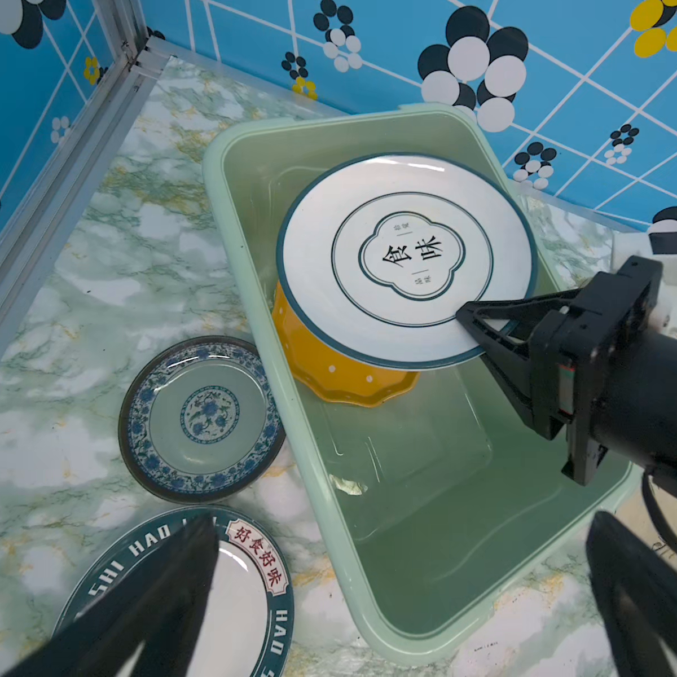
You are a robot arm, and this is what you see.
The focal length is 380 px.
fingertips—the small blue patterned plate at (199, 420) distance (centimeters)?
35.6
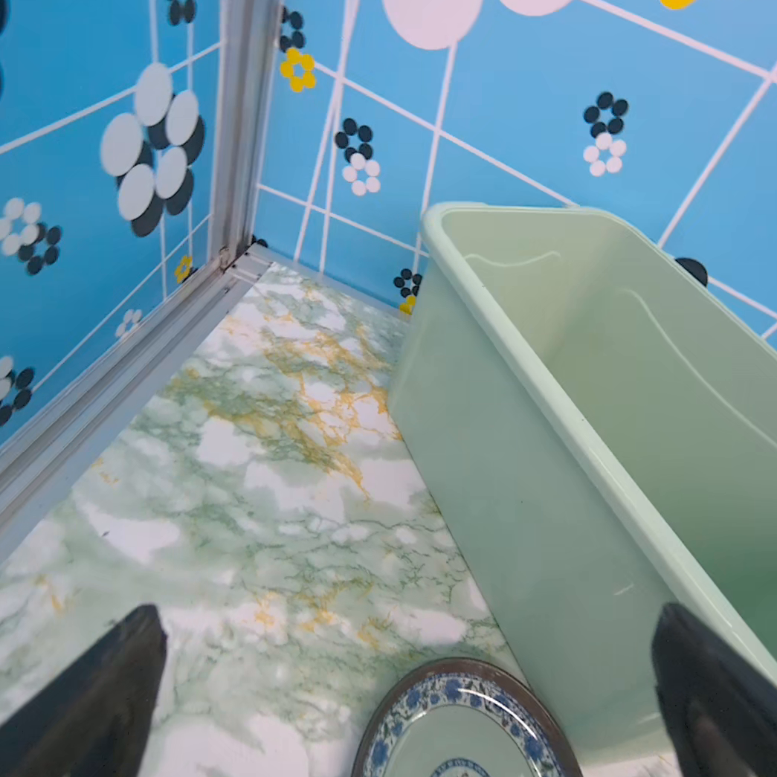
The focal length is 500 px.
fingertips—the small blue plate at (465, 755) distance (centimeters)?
29.1
